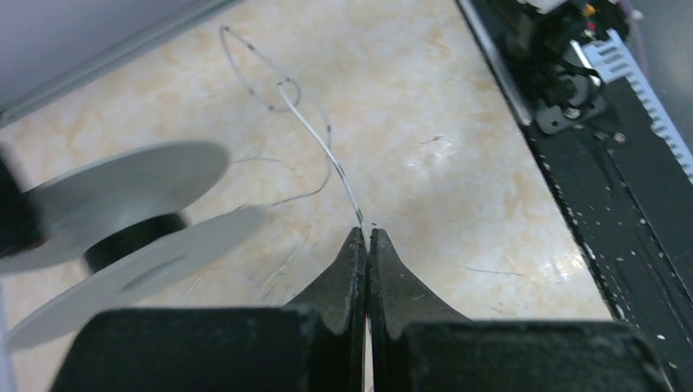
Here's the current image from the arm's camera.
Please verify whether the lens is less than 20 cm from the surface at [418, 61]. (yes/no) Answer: no
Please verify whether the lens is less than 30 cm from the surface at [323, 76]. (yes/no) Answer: no
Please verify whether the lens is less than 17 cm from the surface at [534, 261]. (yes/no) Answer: no
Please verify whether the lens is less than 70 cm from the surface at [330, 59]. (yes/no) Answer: yes
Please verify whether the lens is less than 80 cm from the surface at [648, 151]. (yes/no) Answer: yes
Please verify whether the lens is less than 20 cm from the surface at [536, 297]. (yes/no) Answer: no
